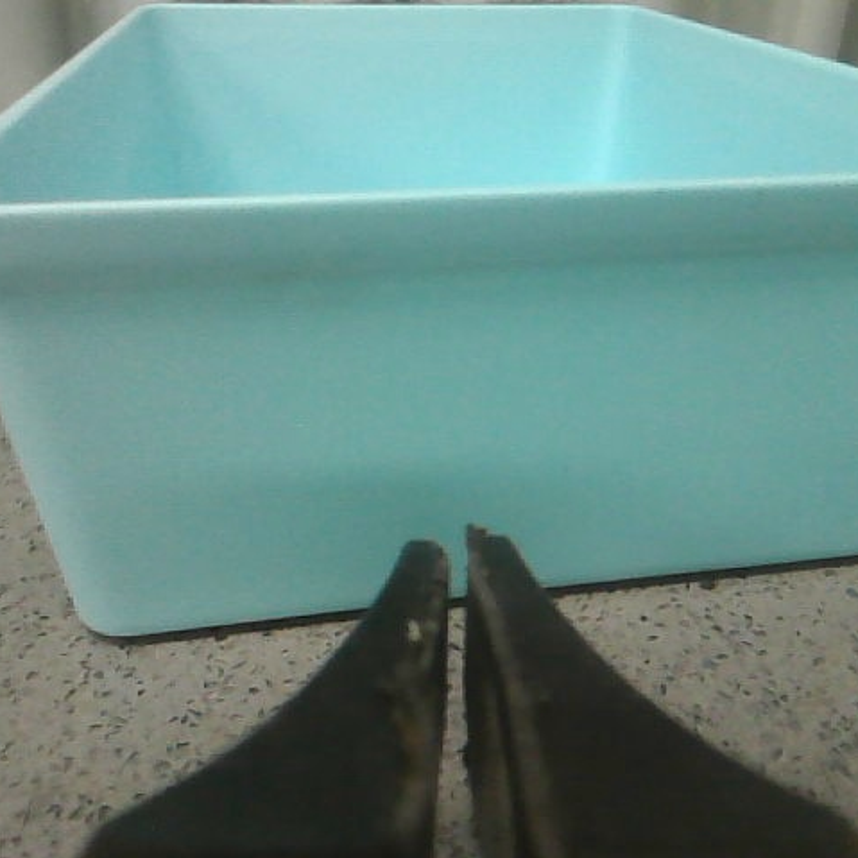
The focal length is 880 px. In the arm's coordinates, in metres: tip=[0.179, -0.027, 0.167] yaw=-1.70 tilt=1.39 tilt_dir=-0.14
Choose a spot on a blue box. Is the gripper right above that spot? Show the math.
Blue box: pixel (471, 412)
Going straight down, the gripper lands: below the picture
Gap right in the picture ≈ 0.005 m
Gap up in the picture ≈ 0.068 m
Picture right, in the arm's axes = (cos(yaw), sin(yaw)) = (cos(-1.70), sin(-1.70)) = (-0.129, -0.992)
Picture up, in the arm's axes = (-sin(yaw), cos(yaw)) = (0.992, -0.129)
Move = gap right × picture right + gap up × picture up = 0.005 × (-0.129, -0.992) + 0.068 × (0.992, -0.129) = (0.067, -0.014) m
New position = tip + move = (0.179, -0.027) + (0.067, -0.014) = (0.246, -0.041) m
Distance to move = √(0.067² + (-0.014)²) = 0.068 m
Lined up (within 0.02 m)? 0.068 ≥ 0.02, so no
